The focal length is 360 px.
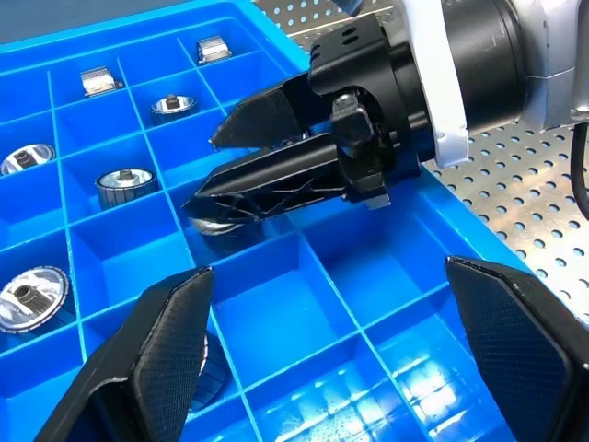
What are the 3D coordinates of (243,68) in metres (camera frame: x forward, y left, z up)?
(0.273, 0.038, 0.117)

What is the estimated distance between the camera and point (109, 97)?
240 millimetres

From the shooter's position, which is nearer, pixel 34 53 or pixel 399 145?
pixel 399 145

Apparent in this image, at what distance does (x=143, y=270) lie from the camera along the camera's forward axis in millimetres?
200

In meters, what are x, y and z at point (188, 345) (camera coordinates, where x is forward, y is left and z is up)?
(0.082, 0.024, -0.028)

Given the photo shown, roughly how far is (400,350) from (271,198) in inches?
3.77

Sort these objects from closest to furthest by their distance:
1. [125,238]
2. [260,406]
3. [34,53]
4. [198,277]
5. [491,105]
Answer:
1. [198,277]
2. [491,105]
3. [260,406]
4. [125,238]
5. [34,53]

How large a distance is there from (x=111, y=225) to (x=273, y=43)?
162 millimetres

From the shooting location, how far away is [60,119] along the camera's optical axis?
9.22 inches

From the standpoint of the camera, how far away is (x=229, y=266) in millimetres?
168

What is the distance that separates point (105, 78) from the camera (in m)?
0.255

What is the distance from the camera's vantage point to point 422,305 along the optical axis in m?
0.163

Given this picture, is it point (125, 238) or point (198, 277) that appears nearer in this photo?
point (198, 277)

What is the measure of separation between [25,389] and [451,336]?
0.653 ft

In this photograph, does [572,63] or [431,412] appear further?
[431,412]

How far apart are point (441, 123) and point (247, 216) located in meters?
0.084

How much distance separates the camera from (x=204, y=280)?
0.309 ft

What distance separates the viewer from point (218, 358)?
0.156m

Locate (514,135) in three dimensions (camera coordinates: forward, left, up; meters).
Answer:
(0.305, -0.187, 0.074)

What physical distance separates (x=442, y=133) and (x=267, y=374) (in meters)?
0.126

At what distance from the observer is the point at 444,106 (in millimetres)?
115

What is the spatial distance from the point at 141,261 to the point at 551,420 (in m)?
0.192

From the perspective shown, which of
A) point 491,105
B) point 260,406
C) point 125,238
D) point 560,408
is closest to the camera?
point 560,408
